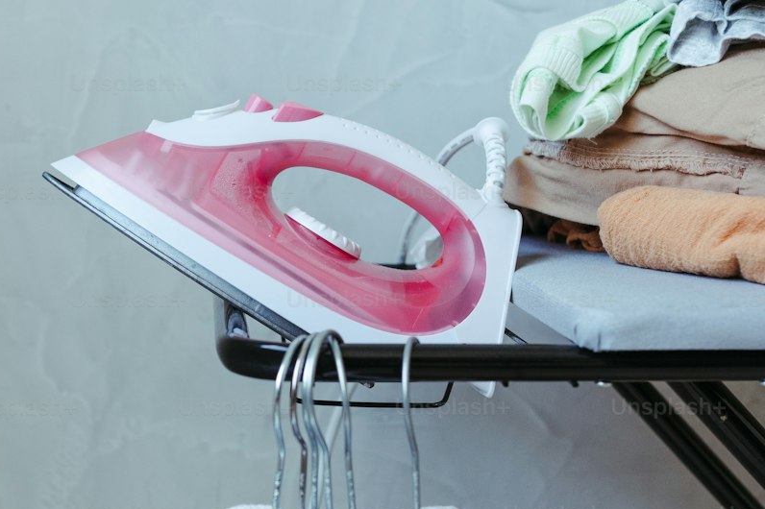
Operator: Please identify which of the pink and white iron and the hanger hook at 280,433 is nearest the camera.
[A] the hanger hook [B] the pink and white iron
Robot: A
Operator: Please identify which of the point at 645,36 and the point at 322,193 is nearest the camera.
[A] the point at 645,36 [B] the point at 322,193
Robot: A
Operator: distance camera the green folded towel at 592,67
[A] 49.0 centimetres [B] 27.9 centimetres [C] 86.0 centimetres
Robot: C
Operator: What's the depth to the point at 305,149?
[A] 51.4 centimetres [B] 83.6 centimetres
Robot: B
Operator: Camera distance of the point at 220,166?
[A] 82.0 centimetres [B] 148.4 centimetres [C] 45.4 centimetres
Robot: A
Operator: What's the distance between the green folded towel at 592,67 and the pink and white iron at 291,247?
[A] 101.4 centimetres [B] 21.8 centimetres [C] 47.0 centimetres [D] 218.8 centimetres
Robot: B
Operator: Tell me the distance between the point at 305,149 and the hanger hook at 280,433.
[A] 42.7 centimetres [B] 76.2 centimetres [C] 23.9 centimetres [D] 13.4 centimetres
Robot: C
